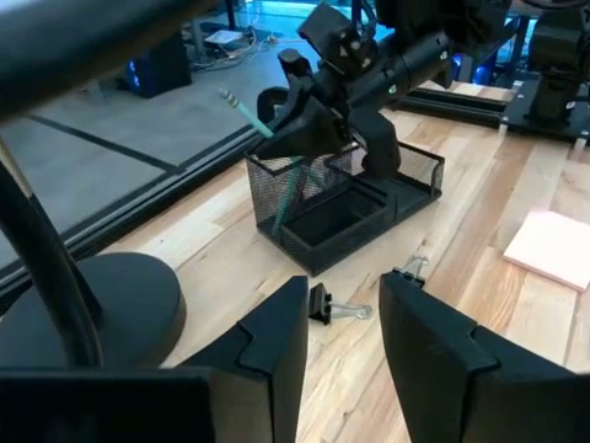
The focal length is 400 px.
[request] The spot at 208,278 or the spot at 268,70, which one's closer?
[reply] The spot at 208,278 is closer.
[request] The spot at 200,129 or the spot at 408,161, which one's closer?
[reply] That's the spot at 408,161.
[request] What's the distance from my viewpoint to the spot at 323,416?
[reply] It's roughly 284 millimetres from the lens.
